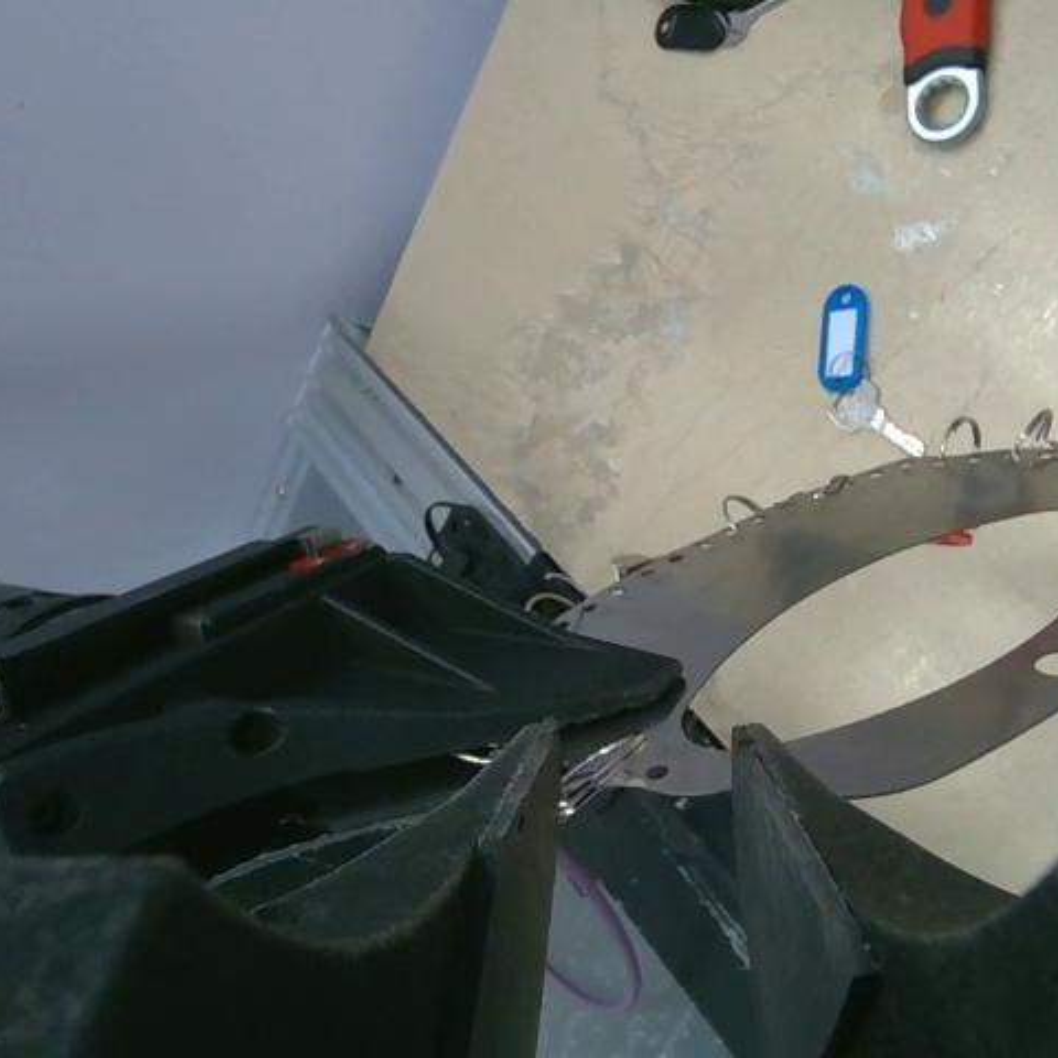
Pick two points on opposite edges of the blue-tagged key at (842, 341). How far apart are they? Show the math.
Real size: about 4.8 cm
Opposite edges: (840, 391), (846, 286)
Apparent size = sqrt((846 - 840)^2 + (391 - 286)^2) = 105 px
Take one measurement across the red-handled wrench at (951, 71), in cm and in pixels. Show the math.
Real size: about 3.2 cm
Opposite edges: (904, 71), (984, 71)
Apparent size = 984 - 904 = 80 px
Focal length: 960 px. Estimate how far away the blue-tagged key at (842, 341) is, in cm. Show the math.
Depth = focal length * real size / apparent size = 960 * 4.8 / 105 = 43.9 cm
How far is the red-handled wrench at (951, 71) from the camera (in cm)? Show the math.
Depth = focal length * real size / apparent size = 960 * 3.2 / 80 = 38.4 cm
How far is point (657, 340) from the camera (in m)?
0.504
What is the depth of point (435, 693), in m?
0.195
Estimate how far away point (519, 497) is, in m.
0.572
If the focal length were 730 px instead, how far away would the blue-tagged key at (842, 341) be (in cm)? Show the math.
Depth = focal length * real size / apparent size = 730 * 4.8 / 105 = 33.4 cm
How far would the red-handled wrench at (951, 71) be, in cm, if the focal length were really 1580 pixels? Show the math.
Depth = focal length * real size / apparent size = 1580 * 3.2 / 80 = 63.2 cm
